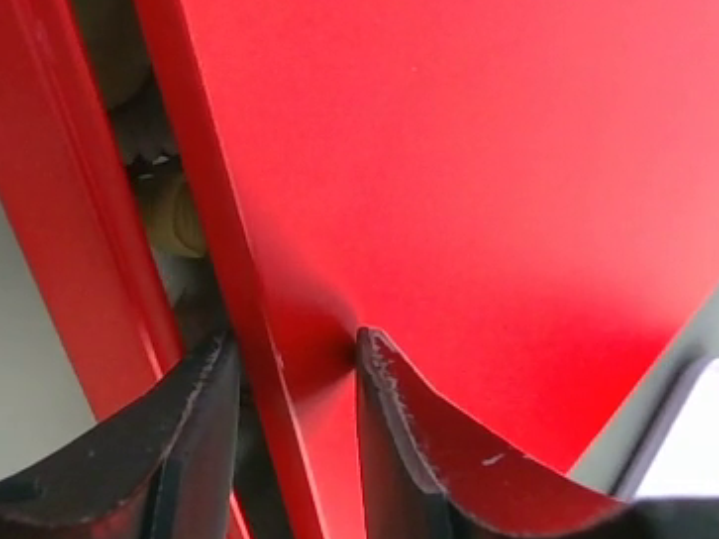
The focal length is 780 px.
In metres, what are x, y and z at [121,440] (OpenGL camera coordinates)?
(-0.028, -0.020, -0.089)

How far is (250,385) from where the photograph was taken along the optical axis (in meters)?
0.14

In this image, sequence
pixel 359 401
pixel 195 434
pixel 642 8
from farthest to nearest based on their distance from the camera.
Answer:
pixel 642 8
pixel 359 401
pixel 195 434

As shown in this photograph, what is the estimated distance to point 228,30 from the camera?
0.11 m

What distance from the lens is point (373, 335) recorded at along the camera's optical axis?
139 mm

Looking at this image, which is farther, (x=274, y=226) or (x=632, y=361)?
(x=632, y=361)

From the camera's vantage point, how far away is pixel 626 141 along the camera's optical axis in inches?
8.52

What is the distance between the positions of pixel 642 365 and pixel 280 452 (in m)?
0.15

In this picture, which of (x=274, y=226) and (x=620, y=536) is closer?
(x=620, y=536)

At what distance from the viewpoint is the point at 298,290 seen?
13.7cm

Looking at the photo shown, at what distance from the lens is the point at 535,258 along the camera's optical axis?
0.20 metres

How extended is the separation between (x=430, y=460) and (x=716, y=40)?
0.685ft

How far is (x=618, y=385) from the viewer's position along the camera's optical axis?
251mm

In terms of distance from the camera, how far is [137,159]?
0.13m

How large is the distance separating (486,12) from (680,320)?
0.16 metres

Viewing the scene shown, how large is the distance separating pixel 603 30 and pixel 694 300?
4.83 inches

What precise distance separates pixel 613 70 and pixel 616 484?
0.34 m

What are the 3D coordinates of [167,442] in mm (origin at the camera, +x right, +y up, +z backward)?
(-22, -20, -88)

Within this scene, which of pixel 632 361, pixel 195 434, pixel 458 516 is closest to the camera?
pixel 458 516

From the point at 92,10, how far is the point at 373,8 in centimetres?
4.8

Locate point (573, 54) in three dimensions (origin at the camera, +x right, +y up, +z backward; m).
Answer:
(0.050, 0.051, -0.188)

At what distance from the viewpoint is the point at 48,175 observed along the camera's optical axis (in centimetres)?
13.8

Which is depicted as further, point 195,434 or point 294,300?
point 294,300
